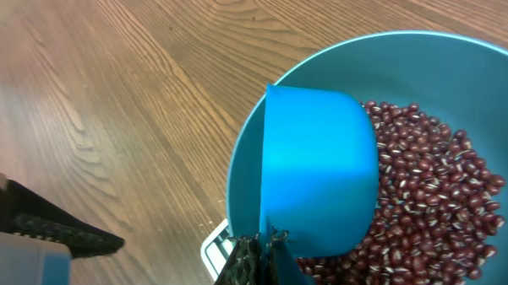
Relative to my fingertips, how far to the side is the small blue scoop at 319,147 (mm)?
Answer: Should be 19 mm to the right.
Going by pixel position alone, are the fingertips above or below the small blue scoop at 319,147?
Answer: The fingertips appear below the small blue scoop at 319,147 in the 2D image.
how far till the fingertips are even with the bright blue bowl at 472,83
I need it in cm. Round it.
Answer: Looks like 8 cm.
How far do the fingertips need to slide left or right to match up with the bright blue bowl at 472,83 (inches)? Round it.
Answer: Estimate: 4 in to the right.
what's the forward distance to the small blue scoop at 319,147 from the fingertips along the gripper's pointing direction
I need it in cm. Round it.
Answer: About 2 cm, forward only.
